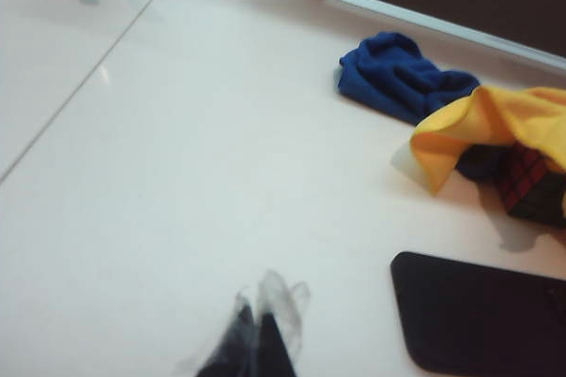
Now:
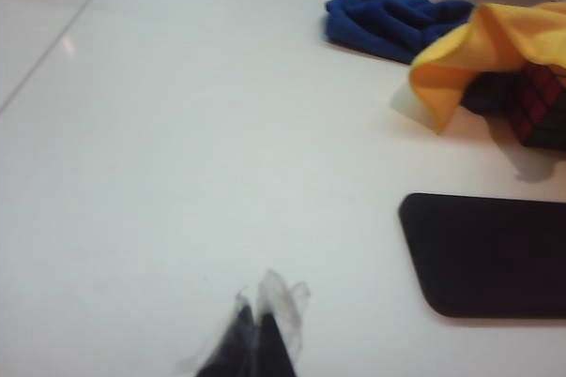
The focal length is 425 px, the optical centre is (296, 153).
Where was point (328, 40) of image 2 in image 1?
[339, 93]
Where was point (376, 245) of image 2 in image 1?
[368, 297]
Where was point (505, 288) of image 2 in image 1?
[479, 351]
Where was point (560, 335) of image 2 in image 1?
out of view
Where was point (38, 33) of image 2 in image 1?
[78, 60]
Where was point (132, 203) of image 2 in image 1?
[153, 234]
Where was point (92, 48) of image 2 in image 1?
[125, 79]
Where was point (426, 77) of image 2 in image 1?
[426, 143]
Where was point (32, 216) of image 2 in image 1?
[63, 237]
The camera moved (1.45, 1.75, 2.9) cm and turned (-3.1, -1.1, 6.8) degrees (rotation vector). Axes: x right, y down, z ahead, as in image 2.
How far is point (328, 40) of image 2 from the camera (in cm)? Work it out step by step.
Same point in image 1: (339, 93)
Lens distortion: small
Without the rotation = (339, 93) rotated by (3.1, 1.1, -6.8) degrees = (339, 64)
Shift in y = 64 - 40 = 24 px
Pixels from centre = 64 - 153 = -89 px
Depth = (focal length * move down - pixels from centre * move ahead) / shift = (425 * 1.75 - (-89) * 2.9) / 24 = (743.75 - (-258.1)) / 24 = 1001.85 / 24 = 41.7 cm
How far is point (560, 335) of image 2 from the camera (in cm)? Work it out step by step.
Same point in image 1: out of view, so can't triangulate
Depth: about 22.8 cm
